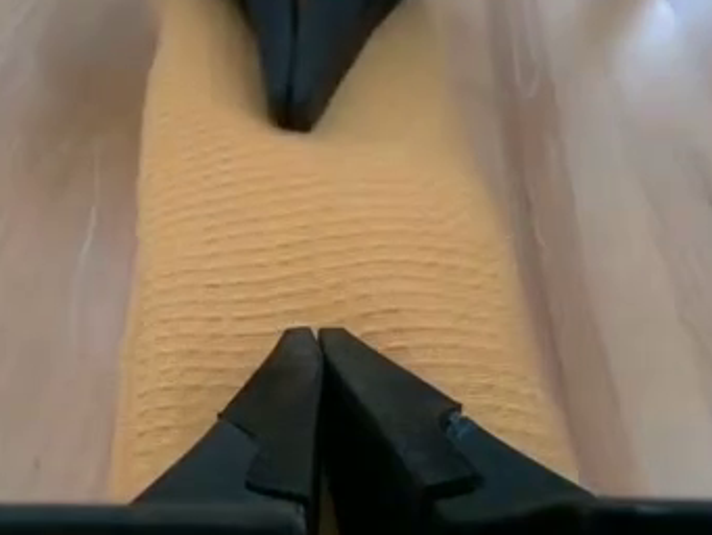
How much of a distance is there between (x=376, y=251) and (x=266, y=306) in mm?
24

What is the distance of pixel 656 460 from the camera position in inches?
7.20

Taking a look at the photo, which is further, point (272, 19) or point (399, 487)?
point (272, 19)

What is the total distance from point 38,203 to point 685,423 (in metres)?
0.184

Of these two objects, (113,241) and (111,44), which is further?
(111,44)

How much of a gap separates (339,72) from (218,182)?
4.0 cm

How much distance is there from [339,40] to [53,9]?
0.493 ft

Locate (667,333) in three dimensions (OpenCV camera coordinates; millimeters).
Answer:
(90, 19, 215)

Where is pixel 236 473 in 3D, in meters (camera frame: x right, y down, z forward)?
(-0.011, 0.019, 0.062)

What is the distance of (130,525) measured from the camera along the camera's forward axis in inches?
1.34

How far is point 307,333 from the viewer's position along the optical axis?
4.09 inches

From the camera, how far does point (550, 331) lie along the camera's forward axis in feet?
0.663

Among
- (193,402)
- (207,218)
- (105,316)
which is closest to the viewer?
(193,402)

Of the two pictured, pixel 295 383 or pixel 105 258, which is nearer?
pixel 295 383

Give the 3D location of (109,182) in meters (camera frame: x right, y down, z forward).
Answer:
(-0.073, -0.025, 0.190)

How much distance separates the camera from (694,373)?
20.7cm

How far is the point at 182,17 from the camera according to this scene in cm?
16.3

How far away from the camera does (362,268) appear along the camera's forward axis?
0.409ft

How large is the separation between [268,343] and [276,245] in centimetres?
2.0

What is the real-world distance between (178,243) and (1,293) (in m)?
0.064

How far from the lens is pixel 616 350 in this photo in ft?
0.671

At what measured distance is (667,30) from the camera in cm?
36.5

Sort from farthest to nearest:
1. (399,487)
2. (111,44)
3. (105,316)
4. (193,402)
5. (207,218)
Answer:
(111,44) > (105,316) > (207,218) > (193,402) > (399,487)
